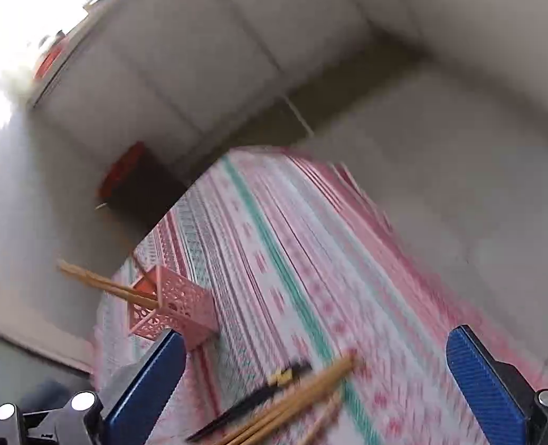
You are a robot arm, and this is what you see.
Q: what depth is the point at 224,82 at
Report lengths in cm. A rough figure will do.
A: 115 cm.
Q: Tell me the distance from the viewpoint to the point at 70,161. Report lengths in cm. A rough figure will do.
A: 106 cm.
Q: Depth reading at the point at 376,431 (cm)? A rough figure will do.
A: 23 cm.
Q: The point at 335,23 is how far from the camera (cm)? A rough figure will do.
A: 107 cm.
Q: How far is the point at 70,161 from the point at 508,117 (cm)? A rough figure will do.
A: 141 cm.
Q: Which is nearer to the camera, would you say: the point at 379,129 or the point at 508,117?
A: The point at 508,117.
